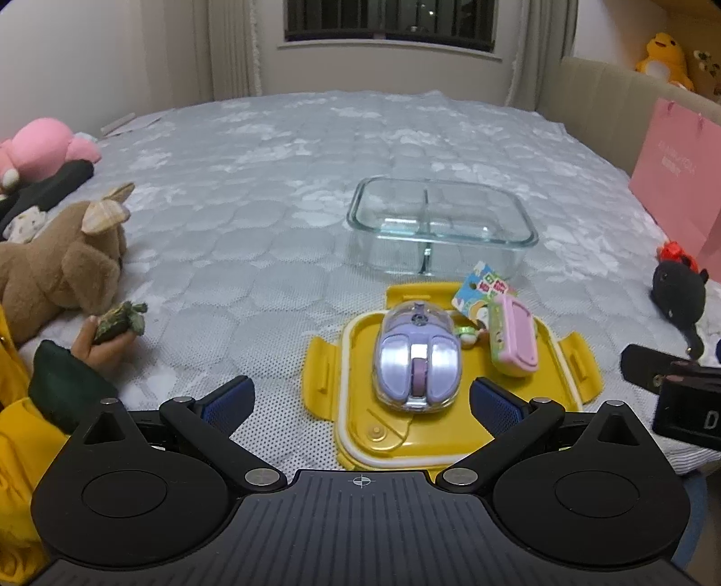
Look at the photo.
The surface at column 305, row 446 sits 20.7 cm from the camera.
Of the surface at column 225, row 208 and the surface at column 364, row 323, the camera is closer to the surface at column 364, row 323.
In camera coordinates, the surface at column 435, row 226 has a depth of 40.8 cm.
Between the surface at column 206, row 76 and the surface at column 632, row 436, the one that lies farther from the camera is the surface at column 206, row 76.
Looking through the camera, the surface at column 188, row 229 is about 40.7 cm away.
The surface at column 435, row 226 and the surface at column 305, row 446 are 30.3 cm apart.
